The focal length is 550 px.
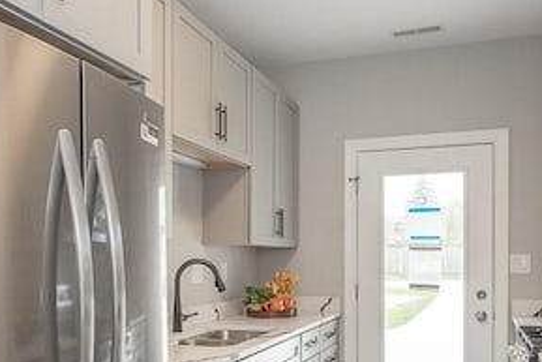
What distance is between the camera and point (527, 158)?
147 inches

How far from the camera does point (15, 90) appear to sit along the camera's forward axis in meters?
1.10

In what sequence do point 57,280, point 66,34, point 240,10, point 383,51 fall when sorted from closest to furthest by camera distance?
1. point 57,280
2. point 66,34
3. point 240,10
4. point 383,51

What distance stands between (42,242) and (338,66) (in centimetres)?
342

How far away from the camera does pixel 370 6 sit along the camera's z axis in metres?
3.39

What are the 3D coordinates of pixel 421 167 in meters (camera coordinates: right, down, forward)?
(1.06, -0.07, 3.94)

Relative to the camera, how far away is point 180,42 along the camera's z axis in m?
2.63

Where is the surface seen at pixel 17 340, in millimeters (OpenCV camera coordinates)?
(-487, 309, 1027)

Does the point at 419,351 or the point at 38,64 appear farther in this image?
the point at 419,351

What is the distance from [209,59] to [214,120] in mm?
304

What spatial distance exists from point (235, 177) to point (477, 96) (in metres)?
1.77

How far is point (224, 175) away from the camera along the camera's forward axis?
3.52 m

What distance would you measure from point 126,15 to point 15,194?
826 millimetres

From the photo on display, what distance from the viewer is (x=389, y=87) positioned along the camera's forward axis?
4112 mm

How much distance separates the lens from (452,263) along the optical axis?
377cm

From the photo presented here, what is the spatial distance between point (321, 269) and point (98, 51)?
2847 mm

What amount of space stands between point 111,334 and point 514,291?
3.13m

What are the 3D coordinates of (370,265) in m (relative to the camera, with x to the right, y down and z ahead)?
(0.72, 0.63, 3.95)

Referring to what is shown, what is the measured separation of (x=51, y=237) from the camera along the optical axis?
113cm

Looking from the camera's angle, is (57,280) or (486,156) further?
(486,156)

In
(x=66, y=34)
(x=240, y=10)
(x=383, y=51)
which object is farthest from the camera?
(x=383, y=51)

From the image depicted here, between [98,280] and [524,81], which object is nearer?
[98,280]

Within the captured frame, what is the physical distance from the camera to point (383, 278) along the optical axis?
3.91 meters
